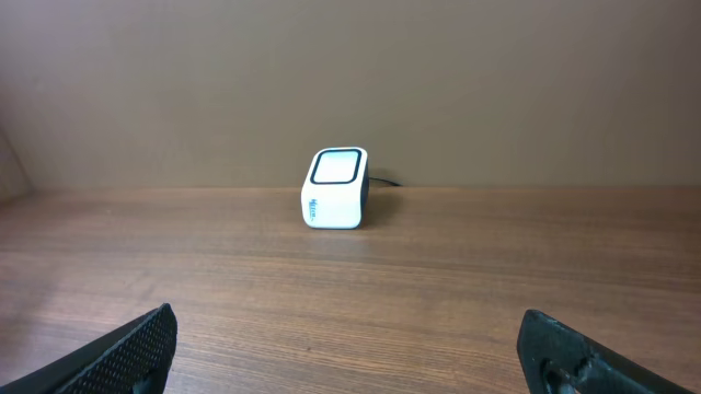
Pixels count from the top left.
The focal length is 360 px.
In this picture, how far from the camera is the spot at pixel (219, 119)? Give it in centimetres.
67.6 cm
For this image, determine the depth of the plain brown wall at (460, 88). Give it in centimetres.
54.4 cm
what depth is the spot at pixel (620, 19) at
Give it in centimetres.
45.6 cm
Quick one: depth of the spot at pixel (655, 104)? Give it in centimetres.
48.8 cm
What's the camera depth reading for the spot at pixel (594, 53)? Give it in centimetres.
48.0 cm
